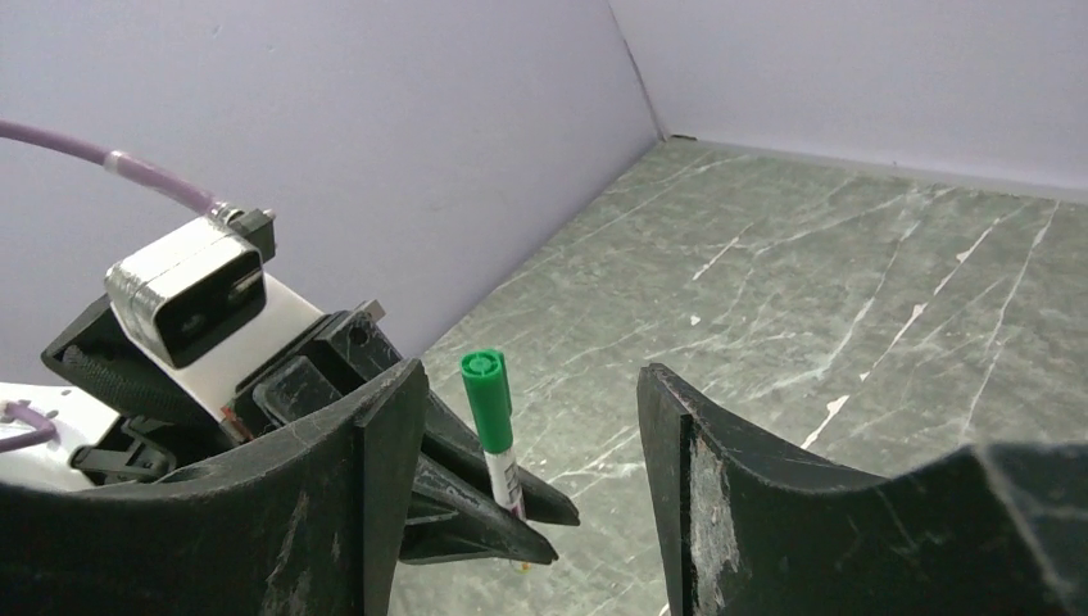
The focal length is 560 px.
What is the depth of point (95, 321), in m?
0.236
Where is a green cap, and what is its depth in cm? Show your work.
Location: (485, 362)
Edge pixels: (469, 405), (510, 398)
Span in the image = sqrt((510 - 469)**2 + (405 - 398)**2) = 42 px
True span ~ 1.2 cm
Depth = focal length * true span / span in the image = 560 * 1.2 / 42 = 16.0 cm
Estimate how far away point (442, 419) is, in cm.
22.6
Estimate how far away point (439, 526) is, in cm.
22.2
